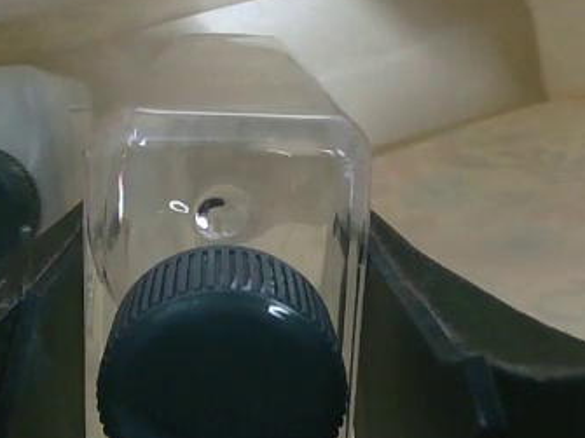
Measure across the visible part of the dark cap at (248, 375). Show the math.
Actual size ≈ 3.3 cm
Opposite edges: (100, 375), (344, 375)
Apparent size = 344 − 100 = 244 px
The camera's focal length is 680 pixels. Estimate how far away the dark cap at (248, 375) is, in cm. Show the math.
Distance from the camera = focal length × actual size ÷ apparent size = 680 × 3.3 ÷ 244 = 9.2 cm
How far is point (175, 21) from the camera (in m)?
0.339
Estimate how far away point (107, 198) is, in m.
0.113
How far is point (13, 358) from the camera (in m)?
0.075
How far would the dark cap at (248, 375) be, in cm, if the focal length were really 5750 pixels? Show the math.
Distance from the camera = focal length × actual size ÷ apparent size = 5750 × 3.3 ÷ 244 = 77.8 cm
